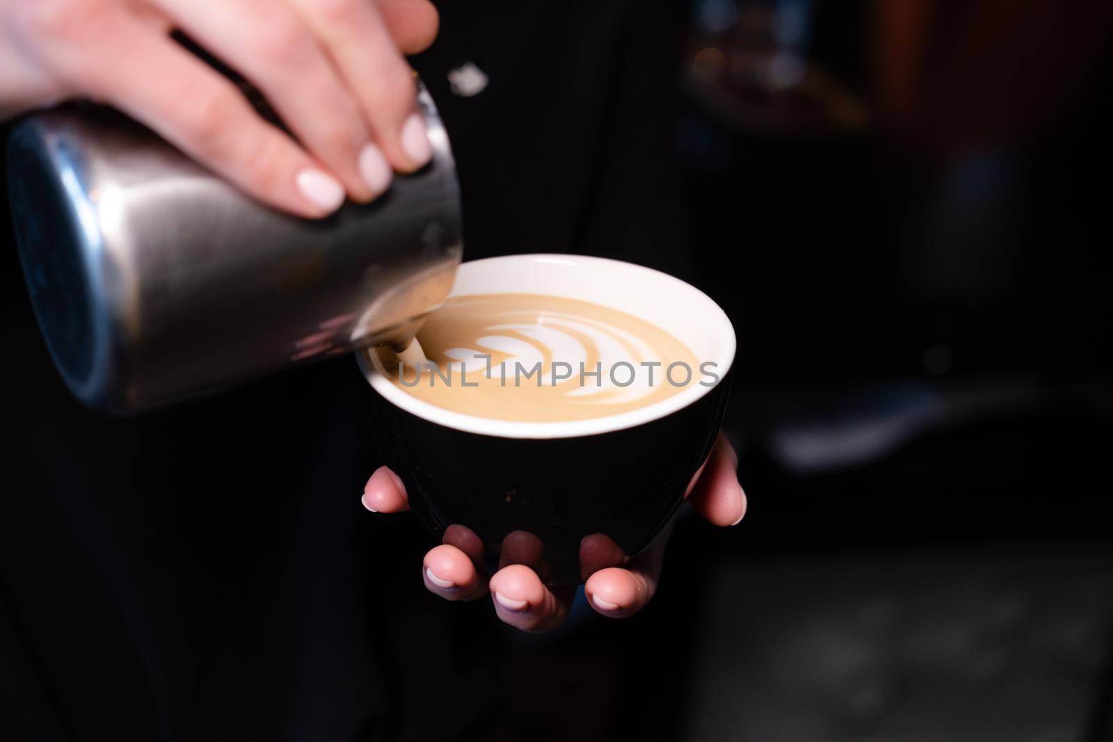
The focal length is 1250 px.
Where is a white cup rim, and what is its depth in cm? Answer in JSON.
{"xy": [567, 426], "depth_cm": 31.9}
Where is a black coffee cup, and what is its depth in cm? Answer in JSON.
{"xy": [562, 458], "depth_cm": 32.1}
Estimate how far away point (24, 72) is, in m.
0.280
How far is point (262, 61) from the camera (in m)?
0.269
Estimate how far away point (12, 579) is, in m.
0.406
